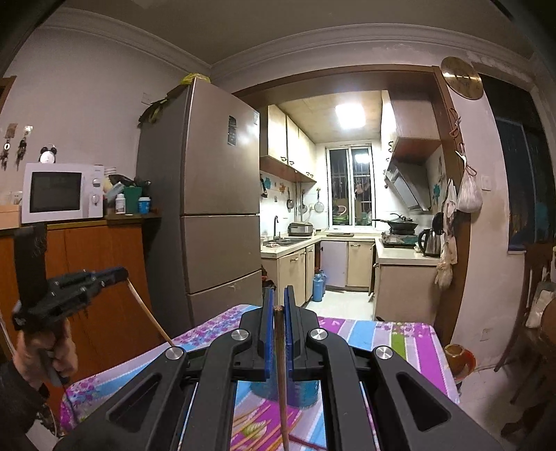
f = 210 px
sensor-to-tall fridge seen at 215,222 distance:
0.99m
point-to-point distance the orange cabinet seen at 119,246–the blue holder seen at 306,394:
0.92m
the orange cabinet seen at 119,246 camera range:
0.77m
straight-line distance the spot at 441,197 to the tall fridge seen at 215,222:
1.67m
